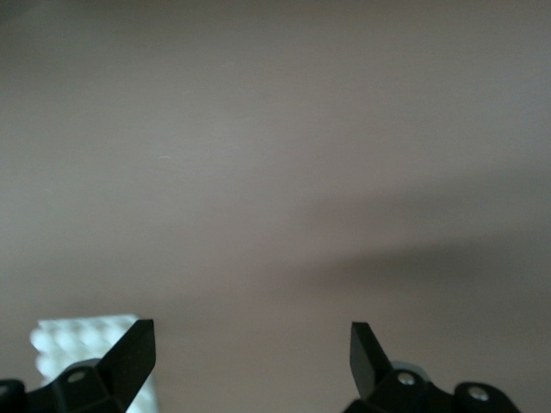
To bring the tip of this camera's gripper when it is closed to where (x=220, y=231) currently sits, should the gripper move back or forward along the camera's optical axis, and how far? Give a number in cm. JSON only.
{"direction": "forward", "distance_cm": 20.4}

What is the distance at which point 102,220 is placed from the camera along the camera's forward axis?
0.385 m

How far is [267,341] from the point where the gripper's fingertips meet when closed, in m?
0.229

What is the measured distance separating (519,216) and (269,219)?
0.249 meters

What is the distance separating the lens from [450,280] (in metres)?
0.340

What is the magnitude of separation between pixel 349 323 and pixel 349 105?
229mm

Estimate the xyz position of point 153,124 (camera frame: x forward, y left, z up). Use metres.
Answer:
(0.365, 0.136, 0.092)

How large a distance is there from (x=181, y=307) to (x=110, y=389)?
282 millimetres

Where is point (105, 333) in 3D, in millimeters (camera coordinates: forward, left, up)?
(382, 199, -145)

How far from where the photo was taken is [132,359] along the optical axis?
0.126 m

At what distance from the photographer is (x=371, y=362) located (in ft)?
0.377

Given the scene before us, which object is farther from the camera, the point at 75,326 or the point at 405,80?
the point at 75,326

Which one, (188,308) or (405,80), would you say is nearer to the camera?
(405,80)

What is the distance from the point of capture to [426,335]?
34.9cm

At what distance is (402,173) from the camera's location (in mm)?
336

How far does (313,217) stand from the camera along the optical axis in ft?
1.157

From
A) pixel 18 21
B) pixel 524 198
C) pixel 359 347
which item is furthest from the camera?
pixel 18 21

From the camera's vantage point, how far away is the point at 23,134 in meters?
0.387

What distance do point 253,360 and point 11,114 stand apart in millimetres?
401

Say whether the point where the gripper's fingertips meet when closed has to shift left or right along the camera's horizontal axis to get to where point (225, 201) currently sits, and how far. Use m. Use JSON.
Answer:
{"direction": "left", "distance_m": 0.046}

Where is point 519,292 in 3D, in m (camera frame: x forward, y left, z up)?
(0.332, -0.243, -0.085)

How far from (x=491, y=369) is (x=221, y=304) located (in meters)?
0.294

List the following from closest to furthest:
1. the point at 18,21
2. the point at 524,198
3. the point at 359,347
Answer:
the point at 359,347, the point at 524,198, the point at 18,21

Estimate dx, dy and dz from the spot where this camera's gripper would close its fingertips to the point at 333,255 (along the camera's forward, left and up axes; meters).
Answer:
(0.190, -0.070, 0.010)

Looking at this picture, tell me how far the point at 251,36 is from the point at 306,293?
277 mm

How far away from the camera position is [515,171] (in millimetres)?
321

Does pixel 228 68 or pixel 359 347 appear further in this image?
pixel 228 68
